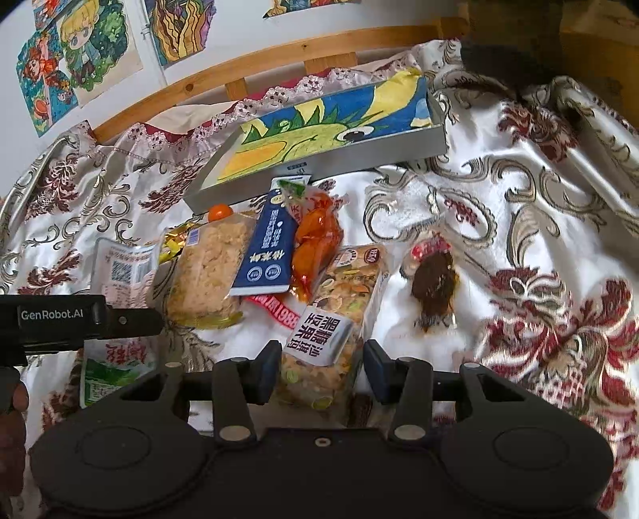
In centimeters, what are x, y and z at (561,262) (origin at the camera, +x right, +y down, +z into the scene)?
(18.0, -1.0, 17.2)

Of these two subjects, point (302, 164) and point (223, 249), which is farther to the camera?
point (302, 164)

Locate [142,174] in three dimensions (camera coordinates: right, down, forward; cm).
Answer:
(-39.2, -21.9, 53.5)

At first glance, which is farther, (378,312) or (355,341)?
(378,312)

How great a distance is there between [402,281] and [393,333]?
0.148ft

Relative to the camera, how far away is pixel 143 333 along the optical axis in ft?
0.48

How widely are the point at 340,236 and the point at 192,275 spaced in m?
0.14

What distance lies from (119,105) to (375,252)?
34.06 inches

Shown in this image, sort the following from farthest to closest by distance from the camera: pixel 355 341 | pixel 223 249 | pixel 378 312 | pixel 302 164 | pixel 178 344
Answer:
pixel 302 164 → pixel 223 249 → pixel 178 344 → pixel 378 312 → pixel 355 341

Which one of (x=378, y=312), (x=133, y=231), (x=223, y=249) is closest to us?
(x=378, y=312)

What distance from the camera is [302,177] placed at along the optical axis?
0.32 metres

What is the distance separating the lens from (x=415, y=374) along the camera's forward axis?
0.276ft

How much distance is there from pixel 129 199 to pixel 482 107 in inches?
24.23

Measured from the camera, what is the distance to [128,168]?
0.53 meters

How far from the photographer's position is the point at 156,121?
539 mm

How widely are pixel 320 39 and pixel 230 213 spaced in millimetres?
482

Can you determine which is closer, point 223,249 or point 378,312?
point 378,312

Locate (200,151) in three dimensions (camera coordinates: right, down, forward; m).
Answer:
(-0.273, -0.277, 0.585)

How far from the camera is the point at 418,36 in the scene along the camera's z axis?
493mm

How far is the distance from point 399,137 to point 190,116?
20.98 inches

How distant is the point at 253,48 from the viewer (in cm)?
55.6

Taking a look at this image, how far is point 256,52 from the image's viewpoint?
519mm

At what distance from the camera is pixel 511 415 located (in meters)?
0.06
